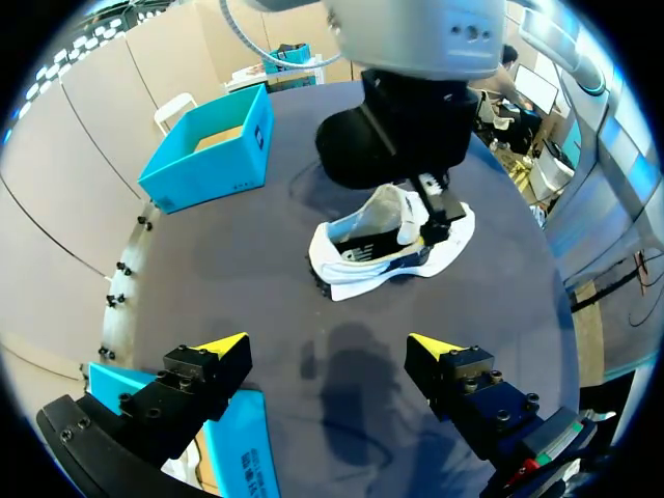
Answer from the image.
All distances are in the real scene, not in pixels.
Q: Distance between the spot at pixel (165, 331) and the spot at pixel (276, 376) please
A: 24.9 centimetres.
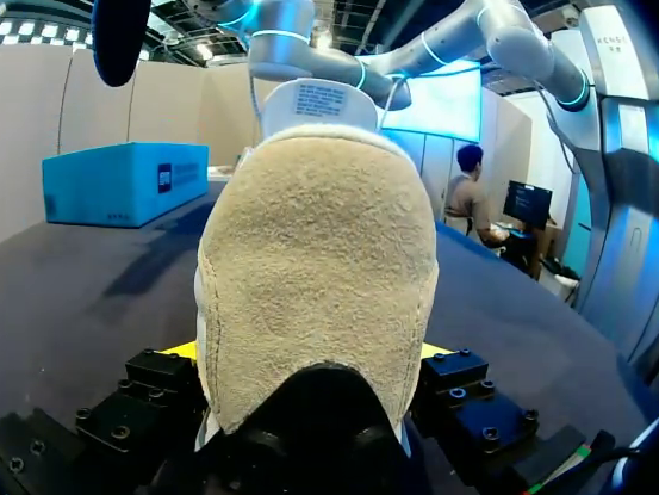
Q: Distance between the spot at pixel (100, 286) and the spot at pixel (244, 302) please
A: 21.7 centimetres.
